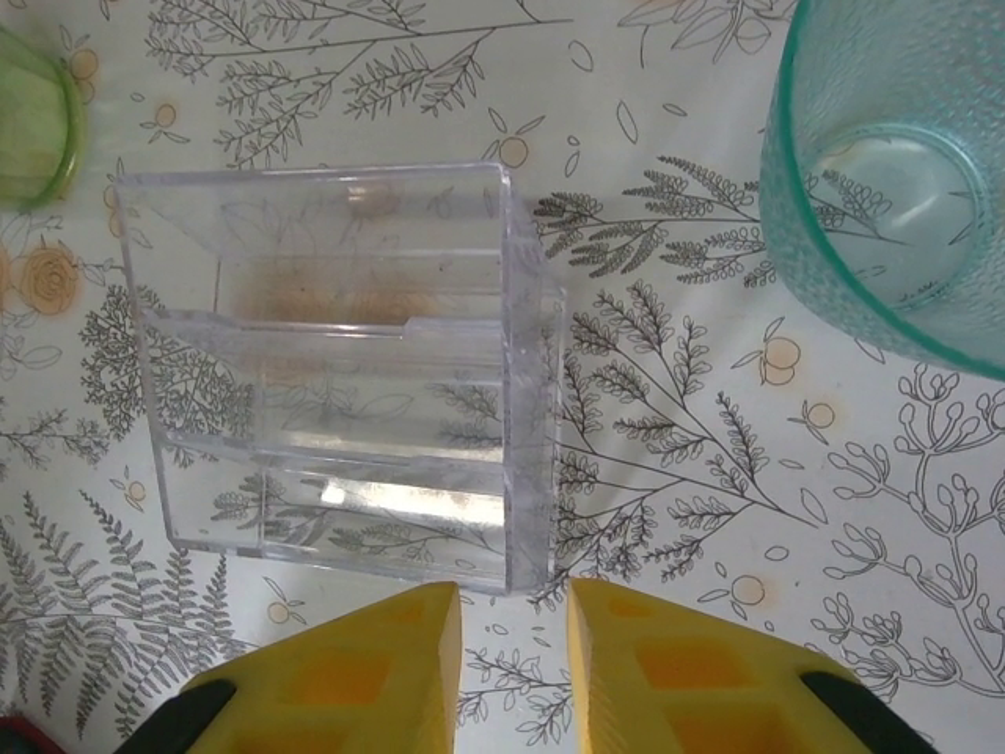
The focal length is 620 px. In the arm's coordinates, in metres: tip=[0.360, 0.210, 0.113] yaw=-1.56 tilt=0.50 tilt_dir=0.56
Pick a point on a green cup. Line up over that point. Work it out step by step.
Green cup: at (32, 110)
Where the gripper would land: (598, 488)
Error right in the picture ≈ -0.190 m
Error up in the picture ≈ 0.128 m
Picture right, in the arm's axes = (cos(yaw), sin(yaw)) = (cos(-1.56), sin(-1.56)) = (0.011, -1.000)
Picture up, in the arm's axes = (-sin(yaw), cos(yaw)) = (1.000, 0.011)
Move = error right · picture right + error up · picture up = -0.190 · (0.011, -1.000) + 0.128 · (1.000, 0.011) = (0.126, 0.191) m
Target = tip + move = (0.360, 0.210) + (0.126, 0.191) = (0.486, 0.401) m
Length of the move = √(0.126² + 0.191²) = 0.229 m
Lined up before the move (within 0.02 m)? 0.229 ≥ 0.02, so no
